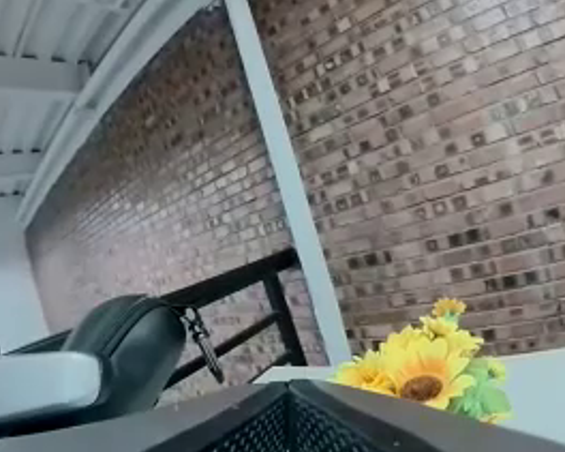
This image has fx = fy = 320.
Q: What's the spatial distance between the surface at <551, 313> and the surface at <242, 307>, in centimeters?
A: 130.5 cm
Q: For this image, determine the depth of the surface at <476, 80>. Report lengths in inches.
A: 34.4 in
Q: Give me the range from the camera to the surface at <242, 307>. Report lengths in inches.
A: 62.5 in
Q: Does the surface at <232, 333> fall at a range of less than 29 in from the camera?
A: nope
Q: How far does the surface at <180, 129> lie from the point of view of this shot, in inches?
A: 64.8 in
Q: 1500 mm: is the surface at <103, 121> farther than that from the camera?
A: yep
